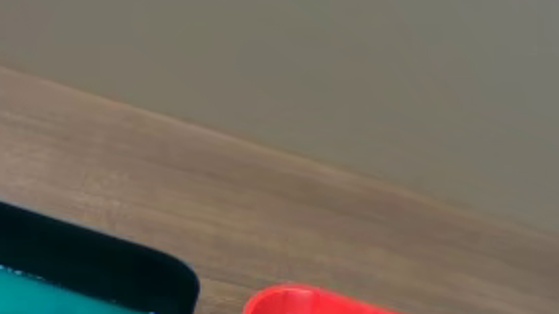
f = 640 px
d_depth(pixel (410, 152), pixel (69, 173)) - 0.16 metres
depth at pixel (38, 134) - 0.51 metres
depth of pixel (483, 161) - 0.63 metres
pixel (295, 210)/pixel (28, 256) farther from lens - Pixel (295, 210)
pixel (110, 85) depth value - 0.61 metres
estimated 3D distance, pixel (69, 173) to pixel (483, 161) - 0.39 metres
